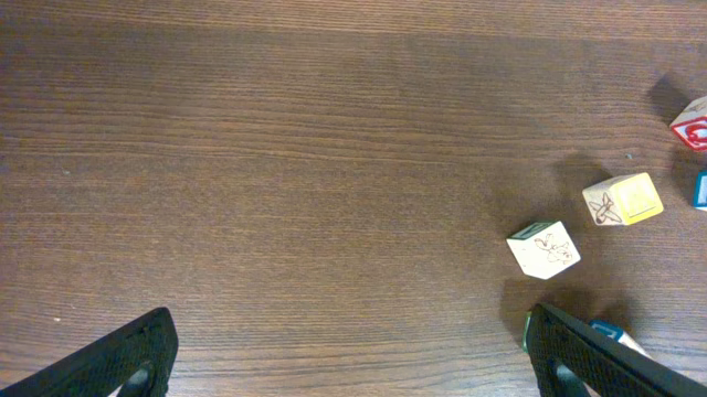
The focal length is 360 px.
How far vertically does the red-edged block sit from the gripper's forward line, in the gripper's own frame?
Up: 0.2 centimetres

Would the red-edged block remain out ahead of the end effector after it moves 50 centimetres forward?
Options: No | Yes
No

Which way, and how far, should the hand shift sideways to be centered on the red-edged block?
Options: right: 25.9 centimetres | left: 25.9 centimetres
right: 25.9 centimetres

